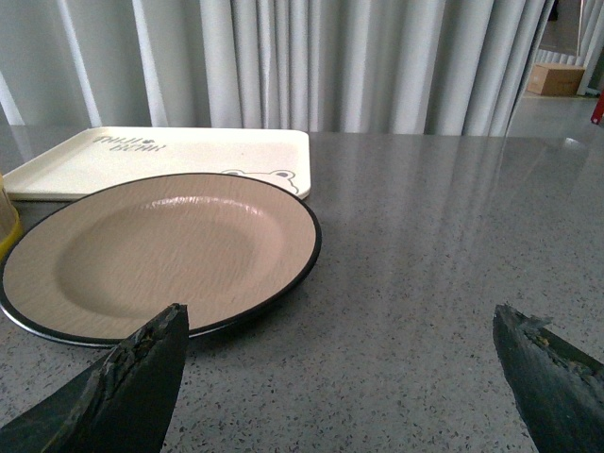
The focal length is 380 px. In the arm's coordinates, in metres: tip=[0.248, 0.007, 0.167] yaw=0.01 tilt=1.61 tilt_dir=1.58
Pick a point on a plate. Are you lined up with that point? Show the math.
Plate: at (217, 244)
Where the gripper would land if lowered straight down: below the picture
Offset right in the picture: about -0.084 m
Offset up in the picture: about 0.206 m
Picture right, in the arm's axes = (cos(yaw), sin(yaw)) = (cos(0.01), sin(0.01)) = (1.000, 0.010)
Picture up, in the arm's axes = (-sin(yaw), cos(yaw)) = (-0.010, 1.000)
Move = offset right * picture right + offset up * picture up = -0.084 * (1.000, 0.010) + 0.206 * (-0.010, 1.000) = (-0.086, 0.205) m
New position = tip + move = (0.248, 0.007) + (-0.086, 0.205) = (0.162, 0.212) m
Length of the move = sqrt((-0.086)^2 + 0.205^2) = 0.222 m
Lined up (within 0.02 m)? 0.222 >= 0.02, so no
